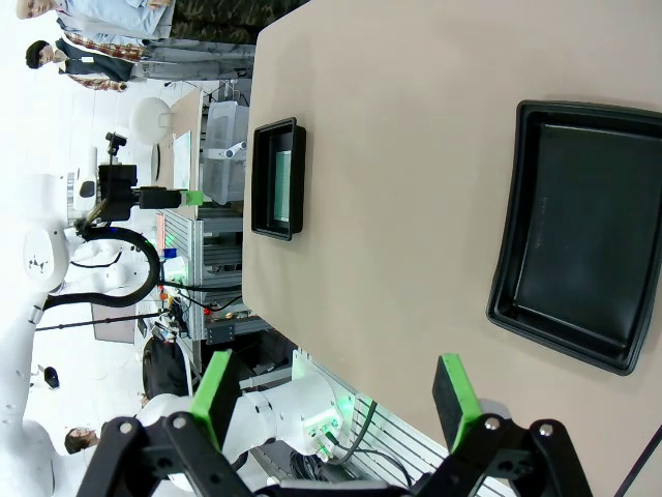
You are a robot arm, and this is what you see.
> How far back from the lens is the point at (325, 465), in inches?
28.8 in
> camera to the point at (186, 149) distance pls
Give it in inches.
62.6 in
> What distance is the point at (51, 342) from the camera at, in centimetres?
228.4 cm
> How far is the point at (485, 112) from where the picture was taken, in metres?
0.313 m
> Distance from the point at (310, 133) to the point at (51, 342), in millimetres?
2912 mm
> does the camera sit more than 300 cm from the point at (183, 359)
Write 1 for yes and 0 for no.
0
